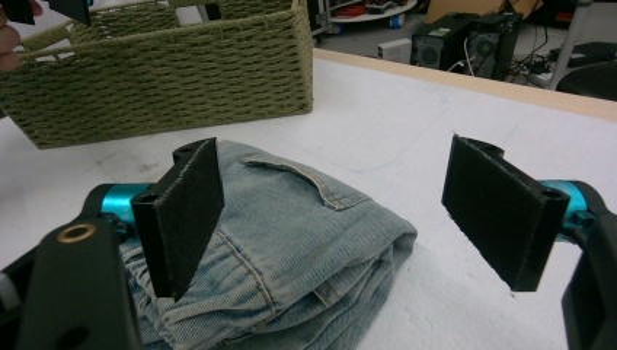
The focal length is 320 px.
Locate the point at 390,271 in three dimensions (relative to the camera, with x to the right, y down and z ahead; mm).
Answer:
(52, 62, 200)

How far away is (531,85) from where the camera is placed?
65.72 inches

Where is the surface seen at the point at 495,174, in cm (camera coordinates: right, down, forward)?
(5.1, 0.0, 8.6)

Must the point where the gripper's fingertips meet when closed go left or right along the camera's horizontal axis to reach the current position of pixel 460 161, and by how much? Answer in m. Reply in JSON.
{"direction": "right", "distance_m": 0.041}

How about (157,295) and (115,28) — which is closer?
(157,295)

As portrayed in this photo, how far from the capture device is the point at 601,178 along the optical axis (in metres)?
0.248

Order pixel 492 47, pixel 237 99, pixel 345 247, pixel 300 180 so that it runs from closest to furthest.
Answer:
pixel 345 247 < pixel 300 180 < pixel 237 99 < pixel 492 47

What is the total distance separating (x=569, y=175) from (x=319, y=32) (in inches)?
106.27

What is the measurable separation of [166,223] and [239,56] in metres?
0.313

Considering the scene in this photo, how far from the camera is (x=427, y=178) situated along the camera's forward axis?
10.88 inches

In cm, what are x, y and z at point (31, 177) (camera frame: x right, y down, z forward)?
(-33.3, 0.3, 37.7)

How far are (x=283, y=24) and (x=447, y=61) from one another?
4.788 ft

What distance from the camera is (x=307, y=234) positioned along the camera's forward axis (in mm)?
171

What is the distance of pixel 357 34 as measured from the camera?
2709 millimetres

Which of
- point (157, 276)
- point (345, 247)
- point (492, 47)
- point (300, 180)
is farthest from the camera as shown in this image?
point (492, 47)

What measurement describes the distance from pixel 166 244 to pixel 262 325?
103mm

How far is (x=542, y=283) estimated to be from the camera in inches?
7.55

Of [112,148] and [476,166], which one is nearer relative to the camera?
[476,166]

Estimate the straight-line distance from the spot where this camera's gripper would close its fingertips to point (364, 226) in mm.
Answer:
73

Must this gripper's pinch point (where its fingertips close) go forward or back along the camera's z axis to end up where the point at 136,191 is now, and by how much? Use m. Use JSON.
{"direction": "back", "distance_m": 0.030}

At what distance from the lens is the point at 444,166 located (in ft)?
0.930

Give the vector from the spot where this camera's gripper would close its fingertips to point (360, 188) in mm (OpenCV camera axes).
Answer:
(37, 6, 167)

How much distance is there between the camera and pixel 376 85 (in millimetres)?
429

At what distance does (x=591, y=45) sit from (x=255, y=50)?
6.928 ft

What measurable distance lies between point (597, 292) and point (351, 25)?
10.466 feet

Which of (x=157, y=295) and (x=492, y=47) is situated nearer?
(x=157, y=295)

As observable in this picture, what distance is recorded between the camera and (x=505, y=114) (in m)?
0.332
